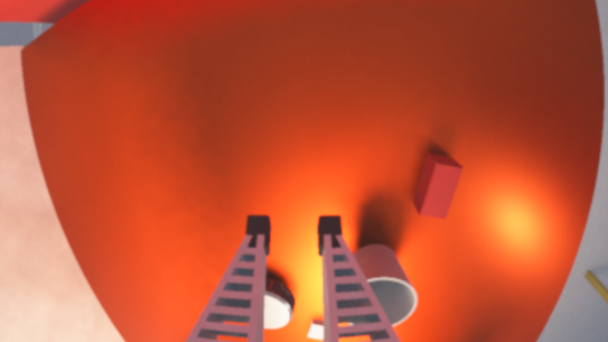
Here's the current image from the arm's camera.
Q: Say whether the arm needs to shift left or right to align with the spot at pixel [529, 270].
A: Right, judging by the image.
Q: If the hand keeps moving straight where it points, how far until the fingertips are level with the cup (m)?
A: Estimated 0.021 m.
Q: Compared with the jaws, is the block located at [316, 329] on the left or the right?
A: My answer: right.
Q: Which way is the block located at [437, 186] from the fingertips, left or right, and how far (m)?
A: Roughly 0.151 m to the right.
Q: how far ahead of the gripper tips is the block located at [437, 186] along its axis
Report lengths in m.
A: 0.094 m more.
Q: Estimate how much forward motion is left before the fingertips draw even with the can. Report lengths in m.
A: 0.020 m more.
